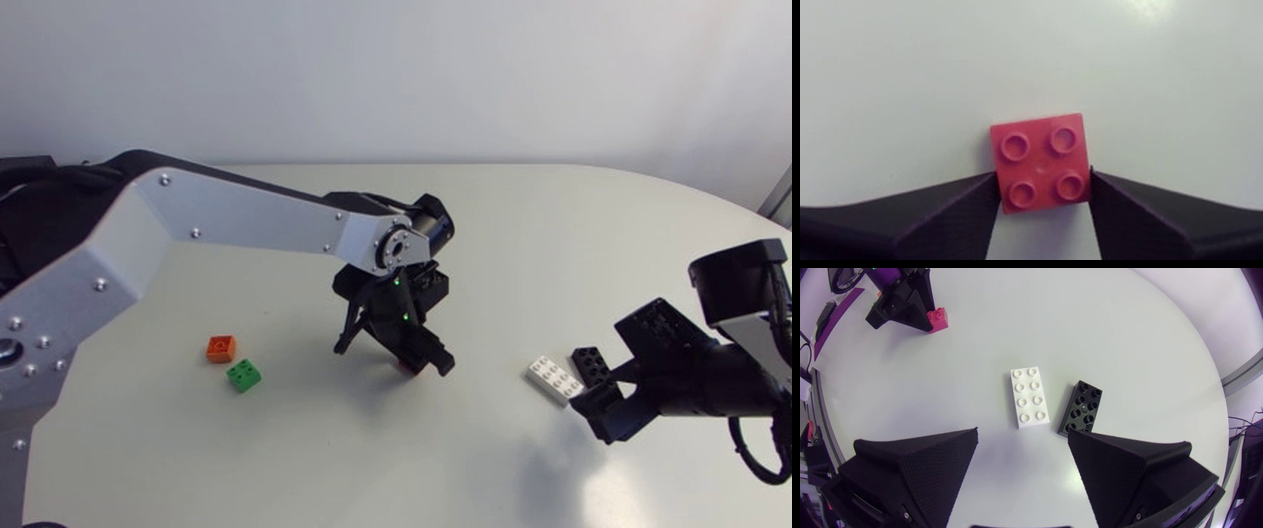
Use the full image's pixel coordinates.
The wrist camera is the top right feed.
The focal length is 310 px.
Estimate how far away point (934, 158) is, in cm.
11.8
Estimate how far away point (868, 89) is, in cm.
11.7
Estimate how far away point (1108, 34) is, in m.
0.125
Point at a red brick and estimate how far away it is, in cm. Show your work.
Position in the image: (1044, 164)
Opposite edges: (995, 171), (1088, 156)
Apparent size = √((1088 − 995)² + (171 − 156)²) = 94 px
Physical size ≈ 3.0 cm
Depth = focal length × physical size ÷ apparent size = 310 × 3.0 ÷ 94 = 9.9 cm
